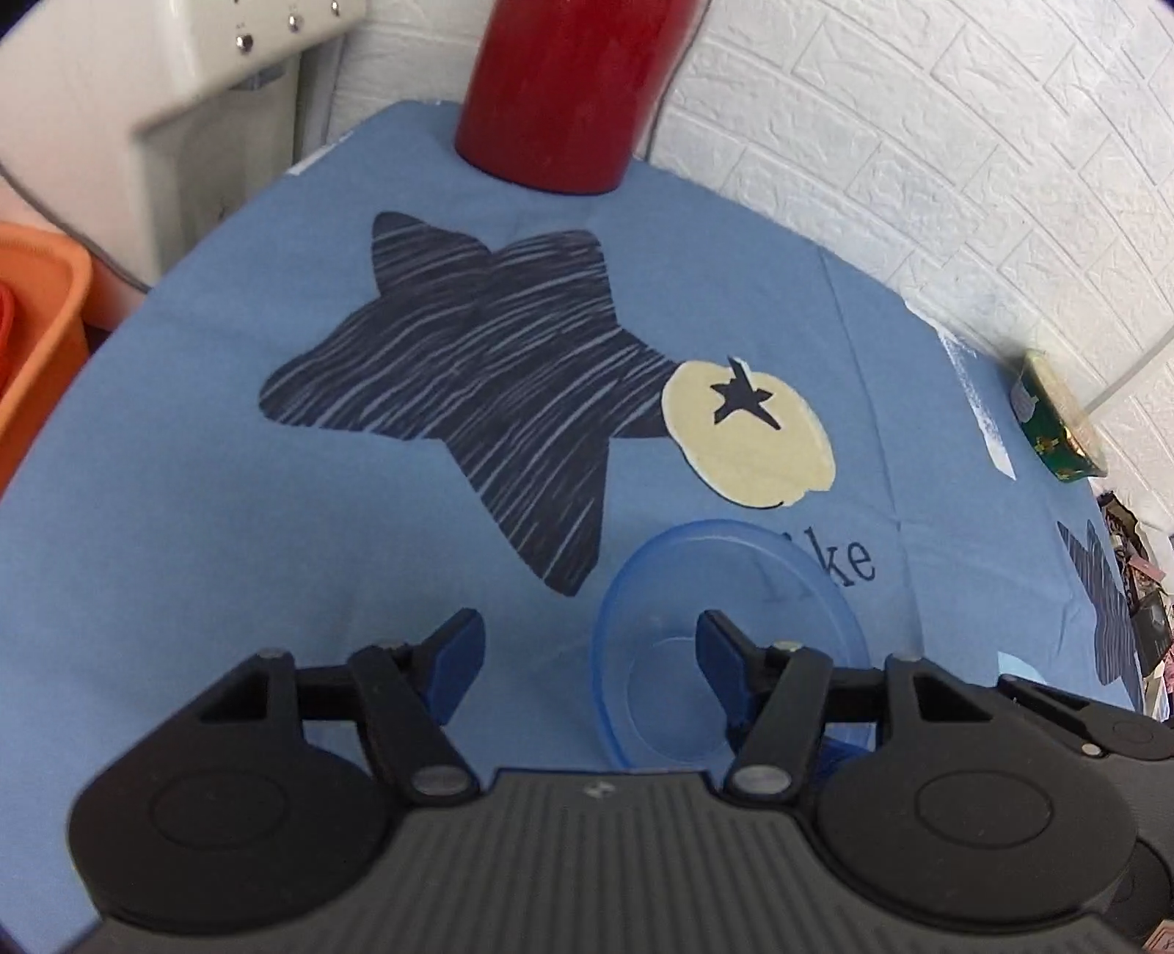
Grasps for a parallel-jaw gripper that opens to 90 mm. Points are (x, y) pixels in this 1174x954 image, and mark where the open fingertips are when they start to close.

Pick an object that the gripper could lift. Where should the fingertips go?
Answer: [[553, 553], [679, 608]]

